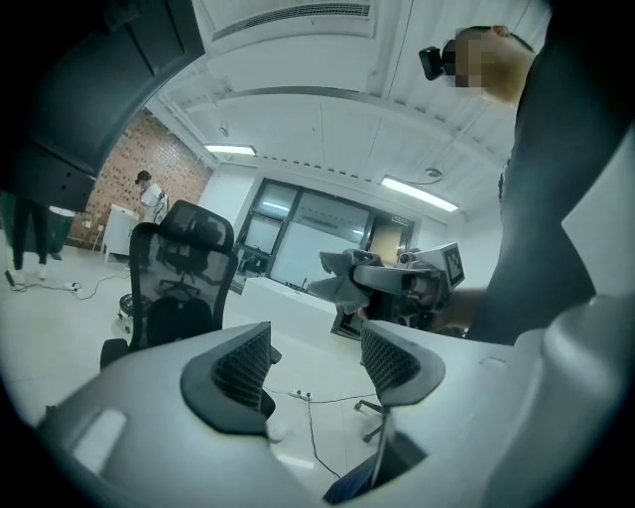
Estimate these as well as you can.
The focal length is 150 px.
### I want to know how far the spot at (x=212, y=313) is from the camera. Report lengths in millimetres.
Approx. 645 mm.

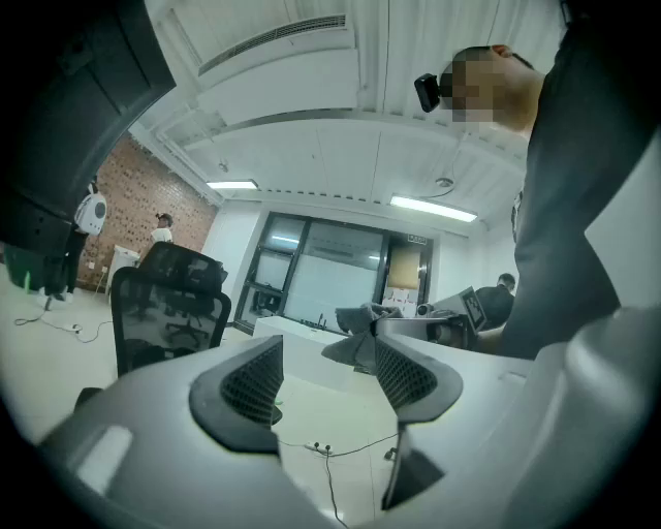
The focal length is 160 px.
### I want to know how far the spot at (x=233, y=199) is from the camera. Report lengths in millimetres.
Approx. 3440 mm.

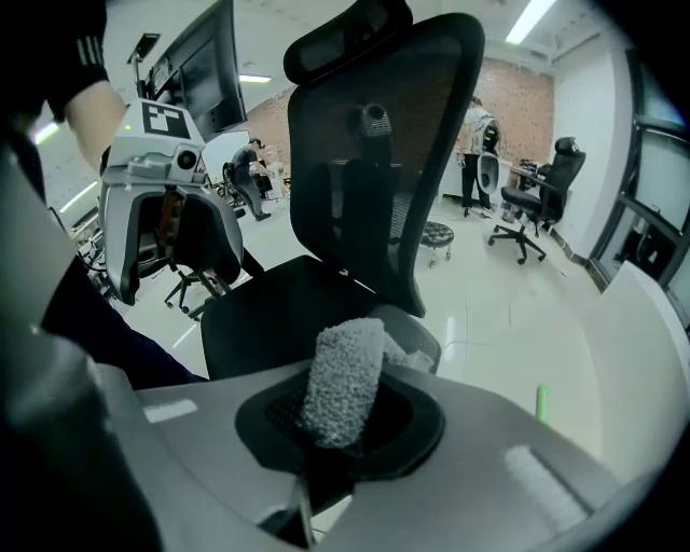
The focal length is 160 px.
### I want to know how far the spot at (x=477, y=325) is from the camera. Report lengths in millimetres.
Approx. 783 mm.

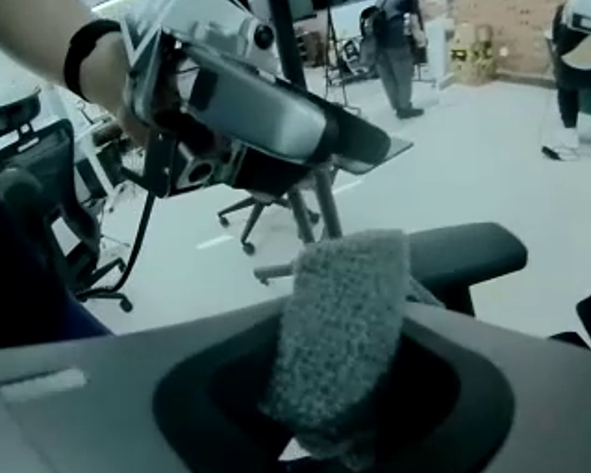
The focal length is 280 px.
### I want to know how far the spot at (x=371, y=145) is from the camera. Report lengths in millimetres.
Approx. 164 mm.

